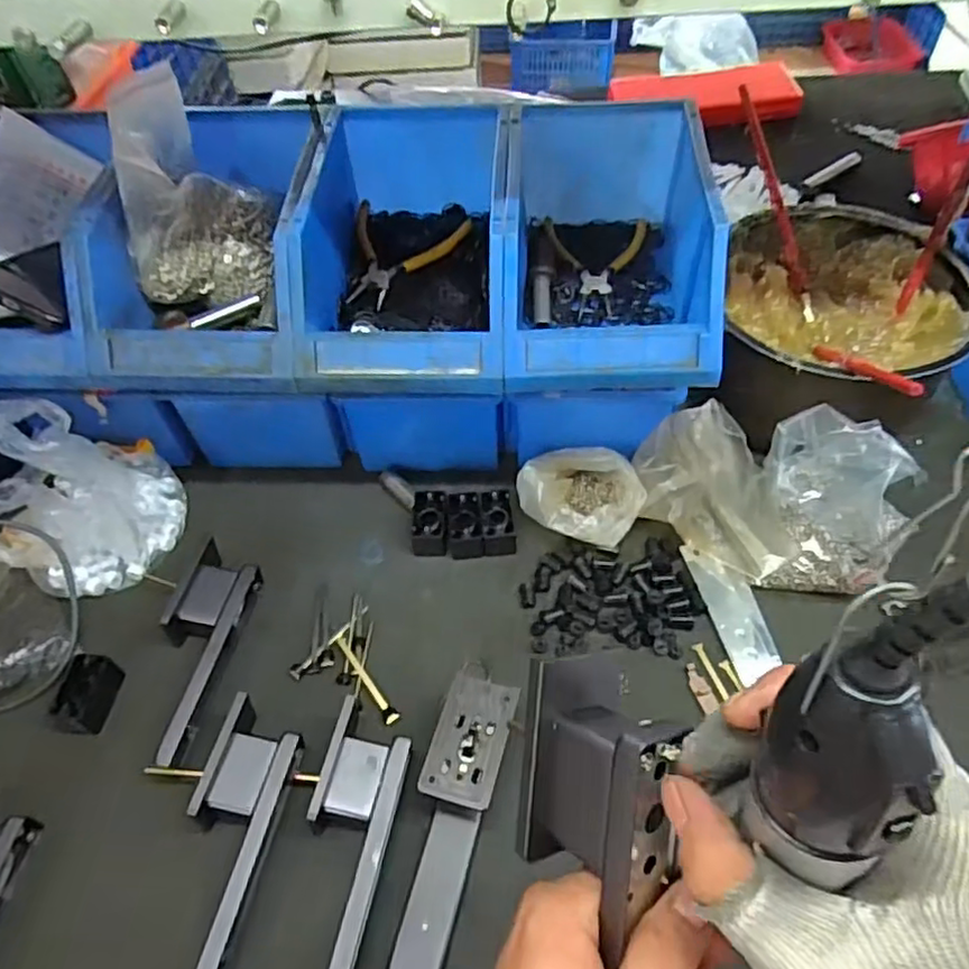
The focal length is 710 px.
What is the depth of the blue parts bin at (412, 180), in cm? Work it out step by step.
Endpoints: (399, 106), (399, 392)
Physical size ≈ 23.1 cm
Size in the image = 392 - 106 = 286 px
Depth = focal length · physical size / size in the image = 710 · 23.1 / 286 = 57.3 cm
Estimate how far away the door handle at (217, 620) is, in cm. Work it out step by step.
Endpoints: (247, 565), (154, 765)
Physical size ≈ 17.8 cm
Size in the image = √((247 - 154)² + (765 - 565)²) = 221 px
Depth = focal length · physical size / size in the image = 710 · 17.8 / 221 = 57.2 cm
